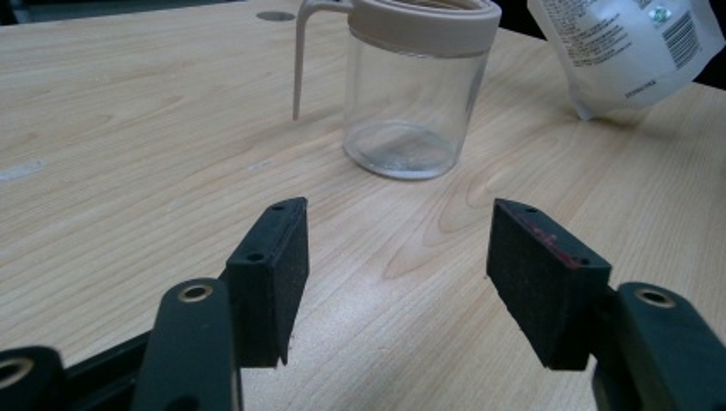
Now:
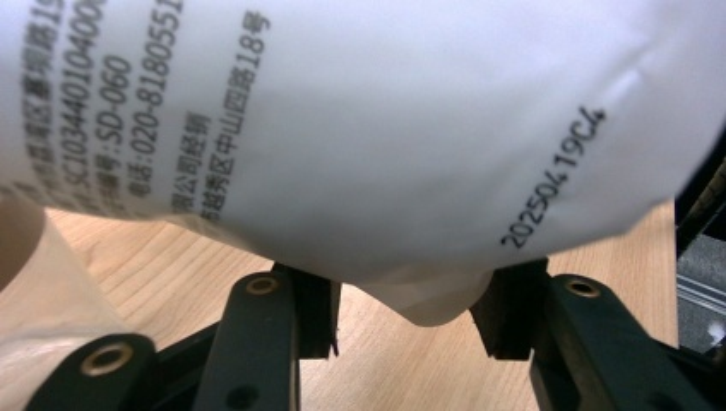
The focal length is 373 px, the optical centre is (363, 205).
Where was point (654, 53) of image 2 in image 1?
out of view
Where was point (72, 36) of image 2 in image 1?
out of view
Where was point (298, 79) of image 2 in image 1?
out of view
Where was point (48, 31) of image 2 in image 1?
out of view
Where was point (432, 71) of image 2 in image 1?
out of view
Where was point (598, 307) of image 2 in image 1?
on the gripper
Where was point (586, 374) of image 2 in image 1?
on the gripper
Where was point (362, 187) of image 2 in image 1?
out of view
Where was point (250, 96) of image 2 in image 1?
out of view
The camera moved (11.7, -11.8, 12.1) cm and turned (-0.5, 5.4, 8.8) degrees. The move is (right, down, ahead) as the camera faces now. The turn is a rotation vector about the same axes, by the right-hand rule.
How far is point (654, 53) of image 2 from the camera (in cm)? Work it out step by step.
Match in image 1: out of view, so can't triangulate
Depth by eye ≈ 4.9 cm
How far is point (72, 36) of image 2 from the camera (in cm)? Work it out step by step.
Match in image 1: out of view, so can't triangulate
Depth by eye ≈ 4.1 cm
